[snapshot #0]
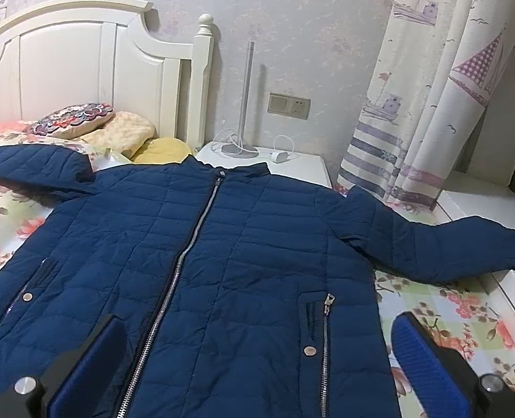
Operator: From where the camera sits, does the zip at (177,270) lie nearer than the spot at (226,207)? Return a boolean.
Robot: true
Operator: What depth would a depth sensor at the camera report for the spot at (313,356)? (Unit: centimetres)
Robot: 31.2 cm
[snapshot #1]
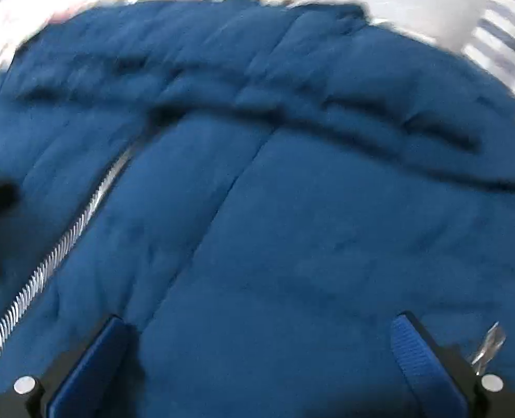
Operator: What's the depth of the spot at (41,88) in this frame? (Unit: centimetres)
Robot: 20.2 cm
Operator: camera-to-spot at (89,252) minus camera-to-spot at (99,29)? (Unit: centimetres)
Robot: -9.9 cm
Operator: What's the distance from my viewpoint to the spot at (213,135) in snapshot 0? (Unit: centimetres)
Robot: 143.6 cm
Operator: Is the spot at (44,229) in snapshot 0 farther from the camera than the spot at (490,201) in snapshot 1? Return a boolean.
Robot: true
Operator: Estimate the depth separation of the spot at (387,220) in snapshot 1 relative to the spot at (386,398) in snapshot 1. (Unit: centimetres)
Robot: 4.6 cm
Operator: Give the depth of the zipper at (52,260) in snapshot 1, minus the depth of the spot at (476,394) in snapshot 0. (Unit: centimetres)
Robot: 6.0 cm
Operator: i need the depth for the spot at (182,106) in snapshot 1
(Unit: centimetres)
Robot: 18.6 cm
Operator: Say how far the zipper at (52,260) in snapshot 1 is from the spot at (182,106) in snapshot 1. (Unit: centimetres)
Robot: 11.7 cm
